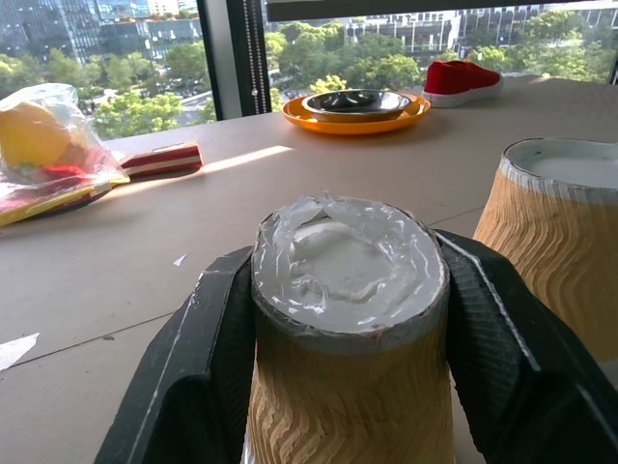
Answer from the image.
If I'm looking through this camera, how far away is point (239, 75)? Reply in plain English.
Point (239, 75) has a depth from the camera of 78.0 cm.

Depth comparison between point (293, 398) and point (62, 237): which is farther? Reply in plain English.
Comparing point (293, 398) with point (62, 237), the object at greater depth is point (62, 237).

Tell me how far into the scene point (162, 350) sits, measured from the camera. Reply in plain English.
The picture puts point (162, 350) at a depth of 6.4 cm.

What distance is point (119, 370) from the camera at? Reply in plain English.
Measured from the camera, point (119, 370) is 16.9 cm away.

